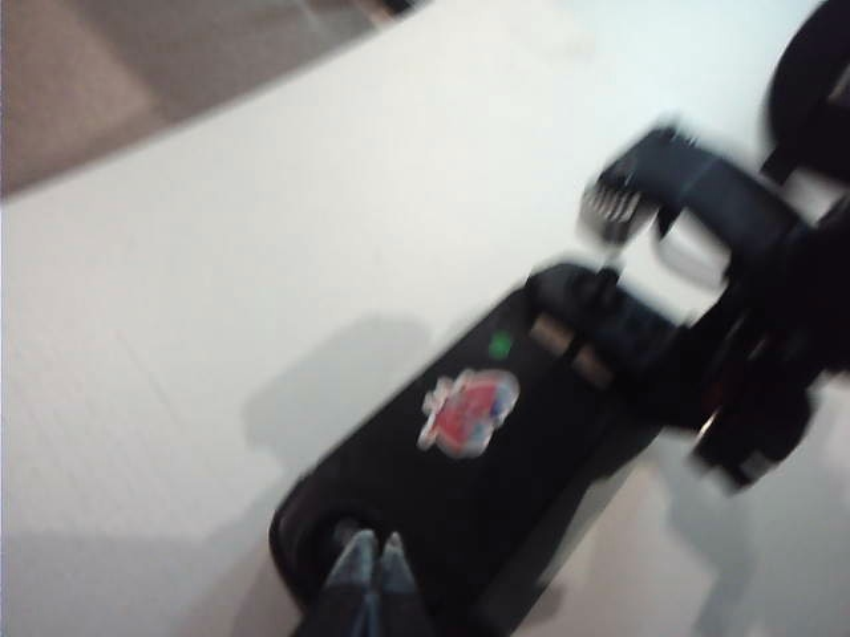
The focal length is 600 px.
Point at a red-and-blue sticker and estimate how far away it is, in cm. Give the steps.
Location: (470, 405)
Edge pixels: (426, 414), (508, 414)
Size in the image = 508 - 426 = 82 px
True size ≈ 3.6 cm
Distance from the camera = focal length * true size / size in the image = 600 * 3.6 / 82 = 26.3 cm
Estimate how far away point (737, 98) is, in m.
0.51
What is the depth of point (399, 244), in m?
0.34
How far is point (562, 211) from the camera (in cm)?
38.6
